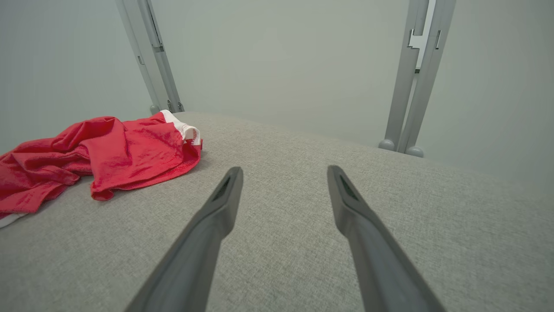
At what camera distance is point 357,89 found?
0.576m

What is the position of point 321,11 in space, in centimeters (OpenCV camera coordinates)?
(11.7, -36.6, 53.7)

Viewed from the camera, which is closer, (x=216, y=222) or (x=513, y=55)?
(x=216, y=222)

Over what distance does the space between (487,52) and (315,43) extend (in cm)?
37.3

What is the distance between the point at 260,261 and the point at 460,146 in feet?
1.833

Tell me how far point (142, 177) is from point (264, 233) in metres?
0.177

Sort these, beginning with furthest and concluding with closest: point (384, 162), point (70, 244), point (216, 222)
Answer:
point (384, 162), point (70, 244), point (216, 222)

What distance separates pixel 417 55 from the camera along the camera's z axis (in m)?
0.465

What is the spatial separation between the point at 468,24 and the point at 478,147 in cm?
26.0

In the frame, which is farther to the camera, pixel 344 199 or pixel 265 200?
pixel 265 200

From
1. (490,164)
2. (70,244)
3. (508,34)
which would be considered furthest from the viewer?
(490,164)

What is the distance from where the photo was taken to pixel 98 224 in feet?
0.699

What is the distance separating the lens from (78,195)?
10.19 inches

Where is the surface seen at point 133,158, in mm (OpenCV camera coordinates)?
(-185, 4, 275)

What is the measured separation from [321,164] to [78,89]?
1010mm

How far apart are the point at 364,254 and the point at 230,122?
413 millimetres

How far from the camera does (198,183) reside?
25.4 centimetres

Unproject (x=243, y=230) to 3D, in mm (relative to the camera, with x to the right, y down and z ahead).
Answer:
(-29, 66, 188)

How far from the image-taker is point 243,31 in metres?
0.697

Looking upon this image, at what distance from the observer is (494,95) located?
0.411m

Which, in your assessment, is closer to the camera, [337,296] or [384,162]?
[337,296]

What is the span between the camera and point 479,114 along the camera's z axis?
1.443 ft

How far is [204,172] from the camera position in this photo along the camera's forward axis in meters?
0.273
